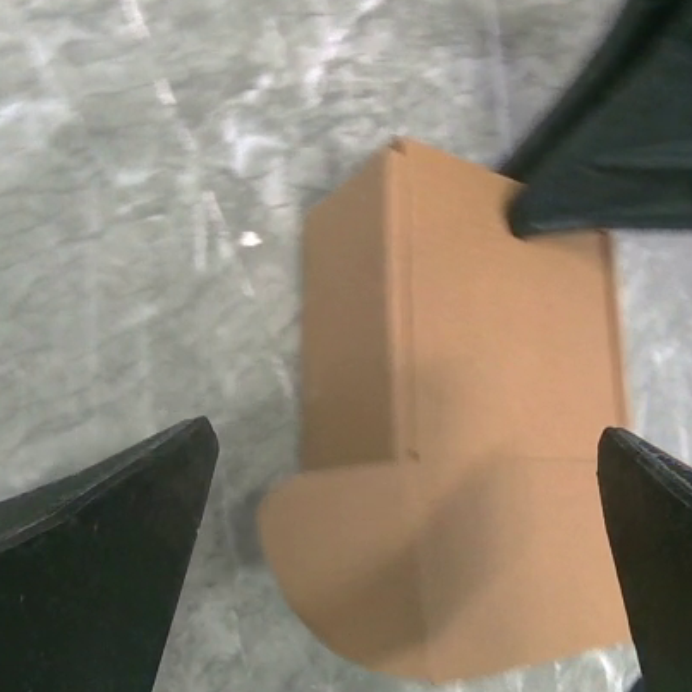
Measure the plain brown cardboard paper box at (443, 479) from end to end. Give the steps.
True size ≈ 15.8 cm
Opposite edges: (443, 153), (443, 680)
Size in the image = 680 - 153 = 527 px
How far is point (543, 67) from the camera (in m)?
0.372
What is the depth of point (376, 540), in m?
0.181
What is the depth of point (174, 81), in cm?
23.1
